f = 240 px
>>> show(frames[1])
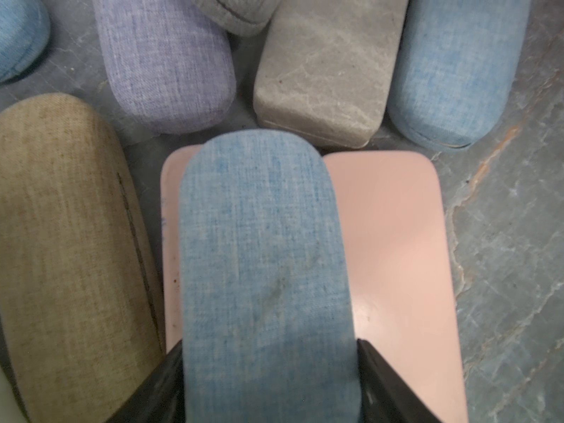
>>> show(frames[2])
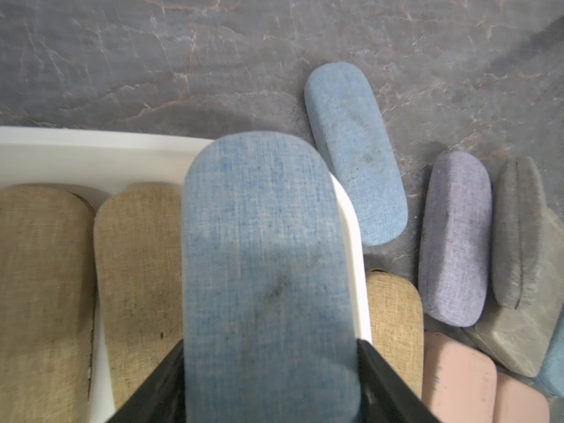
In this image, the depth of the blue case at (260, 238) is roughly 75 mm.
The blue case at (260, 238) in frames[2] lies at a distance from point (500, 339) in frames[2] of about 272 mm.
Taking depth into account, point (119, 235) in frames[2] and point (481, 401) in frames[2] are 313 mm apart.
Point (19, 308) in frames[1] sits 98 mm from the camera.
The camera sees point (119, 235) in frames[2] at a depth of 137 mm.
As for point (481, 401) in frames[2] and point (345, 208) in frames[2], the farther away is point (481, 401) in frames[2].
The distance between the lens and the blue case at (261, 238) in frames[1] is 77 mm.
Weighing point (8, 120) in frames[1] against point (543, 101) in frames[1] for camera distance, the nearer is point (8, 120) in frames[1].
